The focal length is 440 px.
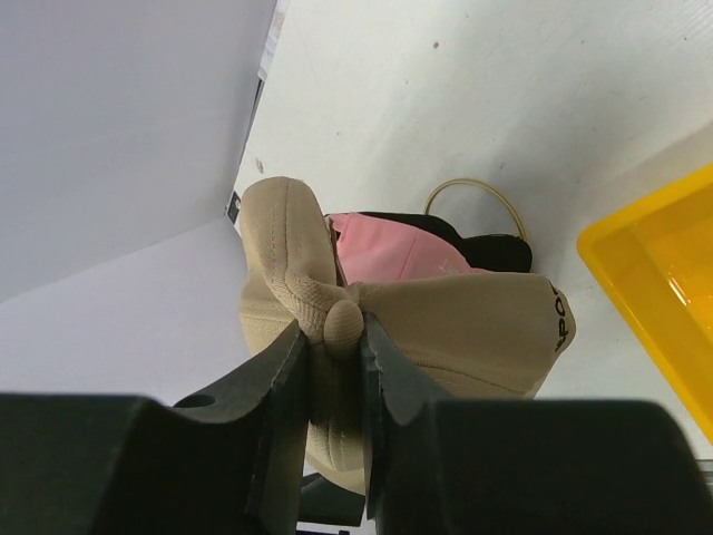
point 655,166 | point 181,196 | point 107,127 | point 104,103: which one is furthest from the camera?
point 181,196

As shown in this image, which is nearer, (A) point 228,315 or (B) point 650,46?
(B) point 650,46

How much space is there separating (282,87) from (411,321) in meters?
0.619

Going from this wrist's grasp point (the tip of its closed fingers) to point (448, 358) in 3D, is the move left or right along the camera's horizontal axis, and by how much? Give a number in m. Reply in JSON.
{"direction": "right", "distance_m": 0.040}

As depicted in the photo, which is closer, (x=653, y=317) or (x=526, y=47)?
(x=653, y=317)

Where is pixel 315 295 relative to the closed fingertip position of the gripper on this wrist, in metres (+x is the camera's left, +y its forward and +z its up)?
(0.006, -0.016, 0.010)

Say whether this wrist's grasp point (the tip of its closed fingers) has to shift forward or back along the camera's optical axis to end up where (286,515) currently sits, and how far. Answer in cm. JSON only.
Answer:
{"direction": "back", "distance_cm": 6.2}

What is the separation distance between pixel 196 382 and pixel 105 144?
516 millimetres

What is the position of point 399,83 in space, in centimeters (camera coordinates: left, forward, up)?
(-4.9, 50.0, 22.0)

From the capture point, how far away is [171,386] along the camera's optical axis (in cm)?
91.4

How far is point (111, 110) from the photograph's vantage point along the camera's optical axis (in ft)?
2.019

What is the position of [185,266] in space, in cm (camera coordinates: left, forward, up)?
(40.1, 102.0, 1.7)

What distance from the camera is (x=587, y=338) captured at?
453 mm

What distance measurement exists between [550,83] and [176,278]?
87.3cm

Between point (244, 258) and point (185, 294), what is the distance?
17.0 centimetres

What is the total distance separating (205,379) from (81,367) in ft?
0.784

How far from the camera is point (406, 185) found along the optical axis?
561 millimetres

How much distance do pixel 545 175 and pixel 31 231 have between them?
79.5cm

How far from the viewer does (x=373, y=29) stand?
495 millimetres

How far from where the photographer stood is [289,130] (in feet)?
2.332

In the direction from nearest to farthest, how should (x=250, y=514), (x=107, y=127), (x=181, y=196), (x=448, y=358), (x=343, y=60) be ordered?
(x=250, y=514) < (x=448, y=358) < (x=343, y=60) < (x=107, y=127) < (x=181, y=196)

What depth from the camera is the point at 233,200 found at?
0.992m

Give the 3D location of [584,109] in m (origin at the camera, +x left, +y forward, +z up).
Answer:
(-0.192, 0.364, 0.138)

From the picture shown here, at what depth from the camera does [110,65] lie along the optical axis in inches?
21.69

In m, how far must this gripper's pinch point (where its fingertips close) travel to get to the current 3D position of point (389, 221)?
0.211

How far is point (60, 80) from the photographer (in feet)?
1.737

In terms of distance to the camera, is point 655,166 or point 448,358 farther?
point 655,166
